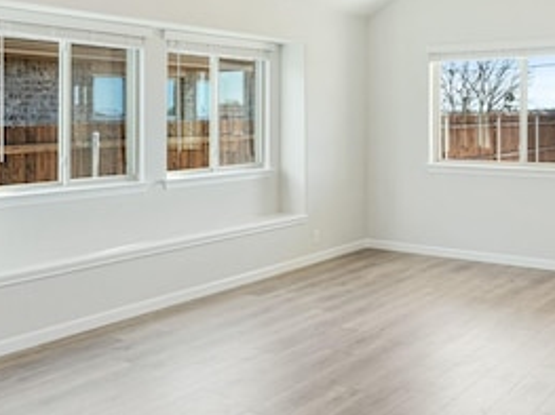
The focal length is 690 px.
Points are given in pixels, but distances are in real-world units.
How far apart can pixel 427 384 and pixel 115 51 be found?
10.5 feet

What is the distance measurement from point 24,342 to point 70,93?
1.63 metres

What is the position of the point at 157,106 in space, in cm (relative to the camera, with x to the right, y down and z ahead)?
(-88, -77, 527)

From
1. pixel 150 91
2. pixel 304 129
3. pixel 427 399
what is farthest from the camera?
pixel 304 129

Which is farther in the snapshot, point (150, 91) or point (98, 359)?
point (150, 91)

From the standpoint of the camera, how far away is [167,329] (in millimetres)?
4724

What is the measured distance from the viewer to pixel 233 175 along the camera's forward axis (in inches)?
241

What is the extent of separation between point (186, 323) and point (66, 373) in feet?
3.21

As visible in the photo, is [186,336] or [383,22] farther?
[383,22]

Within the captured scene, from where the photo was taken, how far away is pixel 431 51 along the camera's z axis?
21.1ft

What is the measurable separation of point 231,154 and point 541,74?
2.89 m

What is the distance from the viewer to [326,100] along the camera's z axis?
6531 millimetres

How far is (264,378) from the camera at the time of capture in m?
3.82

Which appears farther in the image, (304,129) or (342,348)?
(304,129)

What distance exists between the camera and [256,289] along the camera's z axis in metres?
5.69

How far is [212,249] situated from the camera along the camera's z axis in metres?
5.59

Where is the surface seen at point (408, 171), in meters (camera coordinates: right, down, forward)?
(1.32, -0.36, 6.77)

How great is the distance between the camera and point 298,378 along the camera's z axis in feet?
12.5

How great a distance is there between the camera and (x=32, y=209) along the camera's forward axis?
473 centimetres

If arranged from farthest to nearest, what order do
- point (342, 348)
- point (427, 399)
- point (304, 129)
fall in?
1. point (304, 129)
2. point (342, 348)
3. point (427, 399)

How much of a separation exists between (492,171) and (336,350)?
2.84 meters

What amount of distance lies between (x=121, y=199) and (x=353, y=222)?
264cm

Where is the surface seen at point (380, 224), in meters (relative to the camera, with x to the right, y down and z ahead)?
(1.09, 0.17, 7.10)
